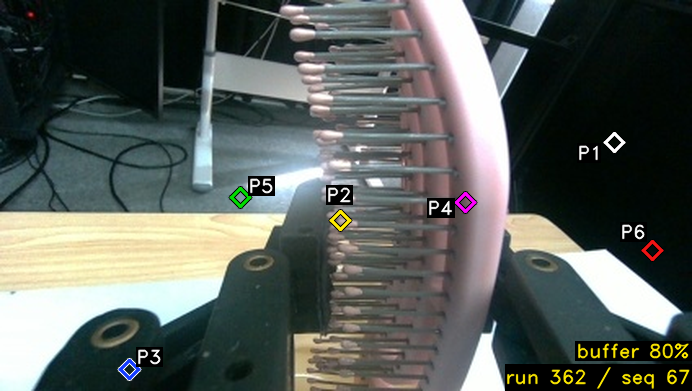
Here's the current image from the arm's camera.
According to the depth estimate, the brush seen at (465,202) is 6.9 centimetres from the camera.
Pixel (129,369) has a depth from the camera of 5.1 centimetres.
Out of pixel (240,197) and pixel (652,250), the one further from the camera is pixel (240,197).
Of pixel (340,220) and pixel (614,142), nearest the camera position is pixel (340,220).
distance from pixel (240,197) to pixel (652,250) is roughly 131.3 centimetres
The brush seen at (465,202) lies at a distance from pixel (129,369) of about 6.2 centimetres.
